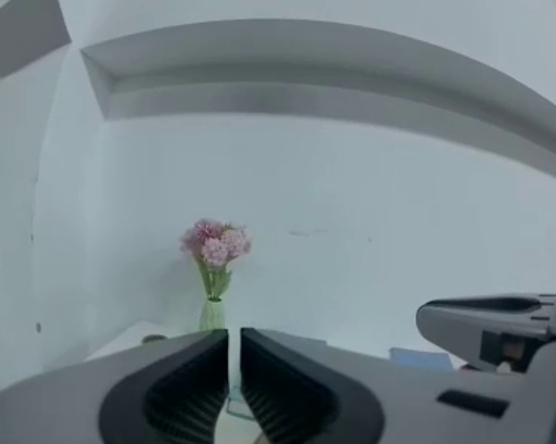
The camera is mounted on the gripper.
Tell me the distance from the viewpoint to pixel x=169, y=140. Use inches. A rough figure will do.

It's 20 inches away.

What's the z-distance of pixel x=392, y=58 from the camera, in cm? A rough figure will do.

45 centimeters or so.

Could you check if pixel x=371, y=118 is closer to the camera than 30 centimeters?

No

